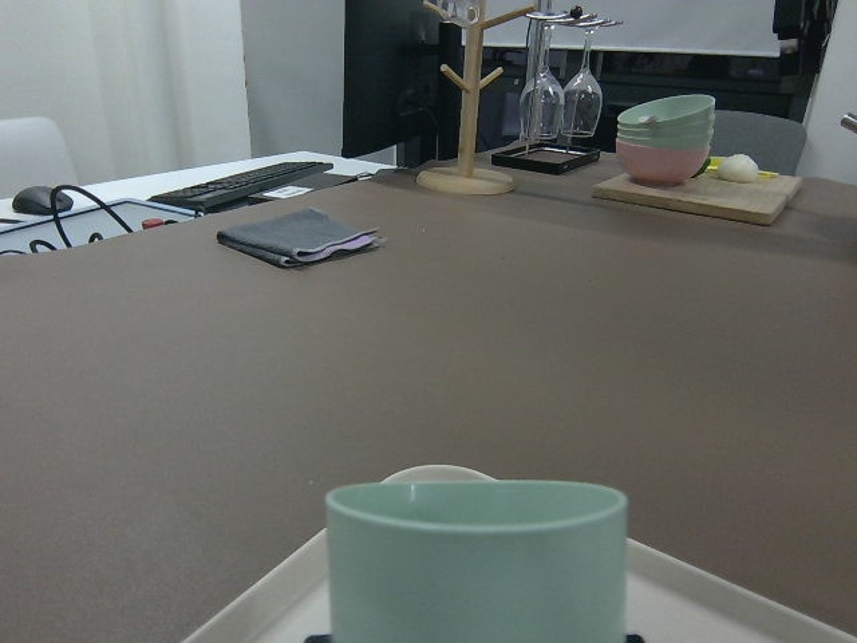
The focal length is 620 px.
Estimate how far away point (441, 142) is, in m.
1.225
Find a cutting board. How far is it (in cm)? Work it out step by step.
Pixel: (706, 194)
Opposite edges: (596, 197), (789, 200)
Size in the image = √((789 - 596)² + (200 - 197)²) = 193 px
Actual size ≈ 26.1 cm
Distance from the camera = focal length · actual size / size in the image = 620 · 26.1 / 193 = 83.8 cm
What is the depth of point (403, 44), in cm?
101.1
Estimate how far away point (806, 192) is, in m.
0.995
